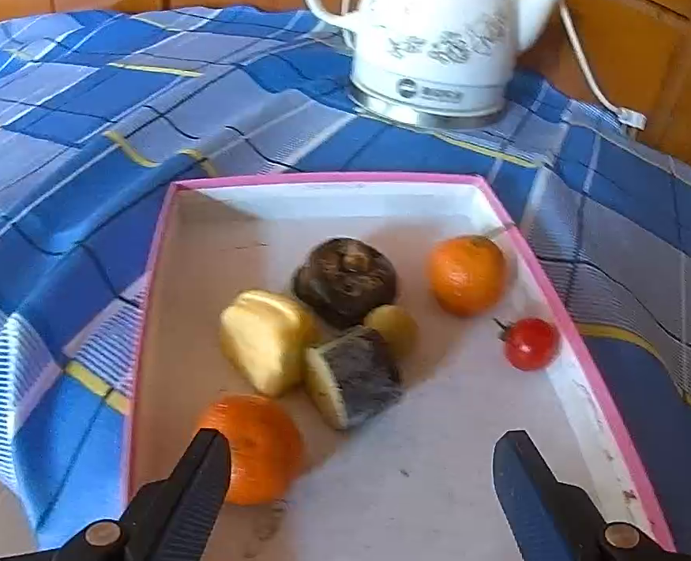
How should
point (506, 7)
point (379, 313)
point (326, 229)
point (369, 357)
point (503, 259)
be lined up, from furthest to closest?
point (506, 7)
point (326, 229)
point (503, 259)
point (379, 313)
point (369, 357)

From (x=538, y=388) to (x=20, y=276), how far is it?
0.954ft

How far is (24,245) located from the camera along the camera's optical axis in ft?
0.838

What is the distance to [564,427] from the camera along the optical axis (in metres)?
0.199

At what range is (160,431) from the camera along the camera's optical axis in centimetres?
18.1

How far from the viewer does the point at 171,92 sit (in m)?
0.388

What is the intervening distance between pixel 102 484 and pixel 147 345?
63 millimetres

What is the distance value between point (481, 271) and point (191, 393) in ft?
0.475

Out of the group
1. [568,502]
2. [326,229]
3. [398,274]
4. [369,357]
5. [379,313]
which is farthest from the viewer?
[326,229]

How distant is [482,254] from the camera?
22.9 cm

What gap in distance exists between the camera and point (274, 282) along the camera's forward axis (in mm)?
251

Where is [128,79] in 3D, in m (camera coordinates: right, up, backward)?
(-0.237, 0.222, -0.460)

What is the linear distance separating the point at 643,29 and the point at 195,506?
594 millimetres

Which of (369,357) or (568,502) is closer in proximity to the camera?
(568,502)

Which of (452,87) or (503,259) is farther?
(452,87)

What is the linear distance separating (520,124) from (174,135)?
0.320 m

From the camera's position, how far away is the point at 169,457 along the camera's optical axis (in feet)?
0.576

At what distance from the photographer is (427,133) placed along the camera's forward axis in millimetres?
390

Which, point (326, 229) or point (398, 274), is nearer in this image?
point (398, 274)

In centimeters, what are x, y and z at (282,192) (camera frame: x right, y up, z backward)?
(-3.7, 5.1, -27.8)

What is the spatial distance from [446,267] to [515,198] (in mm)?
134

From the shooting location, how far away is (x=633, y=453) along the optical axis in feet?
0.531

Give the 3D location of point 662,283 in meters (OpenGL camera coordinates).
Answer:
(0.222, 0.001, -0.289)
